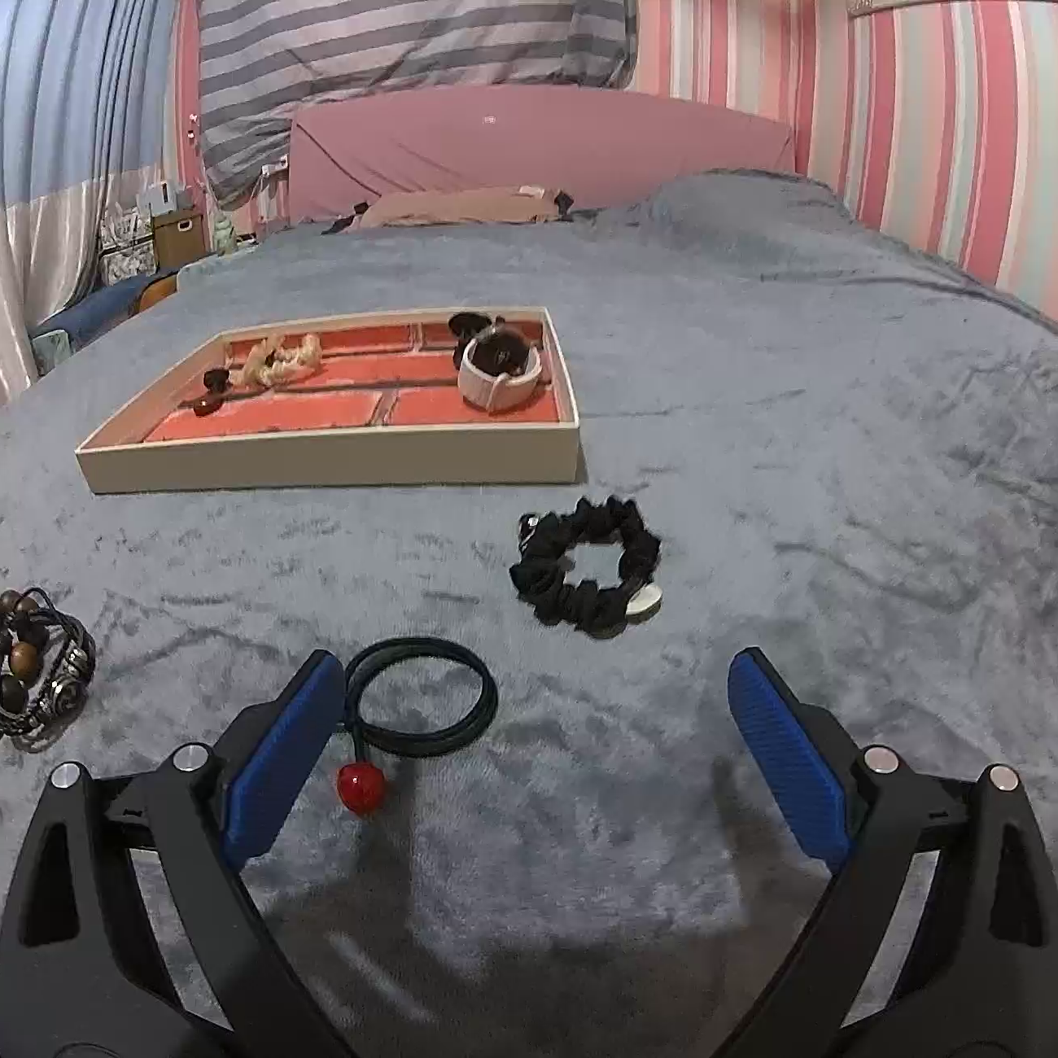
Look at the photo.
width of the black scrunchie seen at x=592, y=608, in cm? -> 5.0
